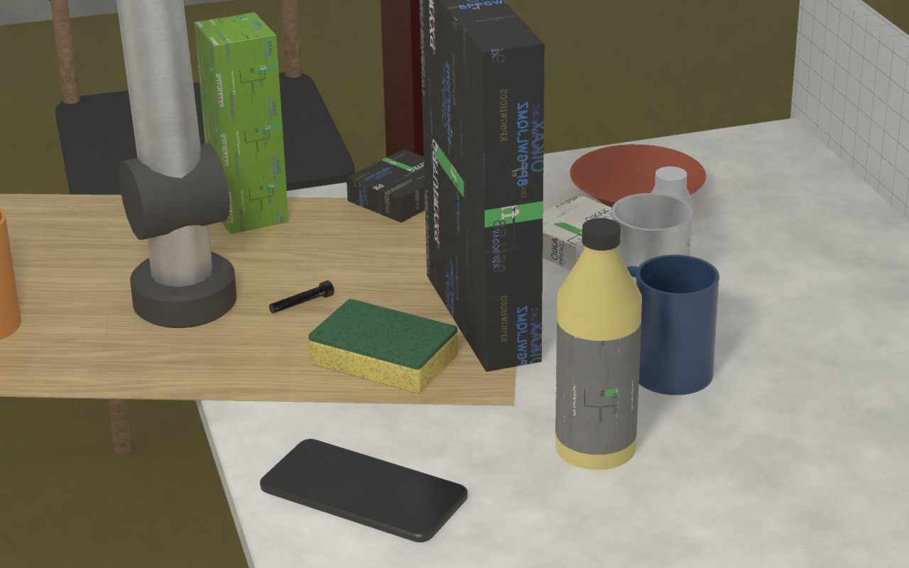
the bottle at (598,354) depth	1.49 m
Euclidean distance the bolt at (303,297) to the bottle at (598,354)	0.39 m
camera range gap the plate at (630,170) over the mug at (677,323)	0.41 m
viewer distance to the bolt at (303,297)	1.78 m
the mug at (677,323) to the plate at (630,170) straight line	0.43 m
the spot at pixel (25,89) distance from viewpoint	4.36 m
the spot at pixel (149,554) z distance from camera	2.84 m
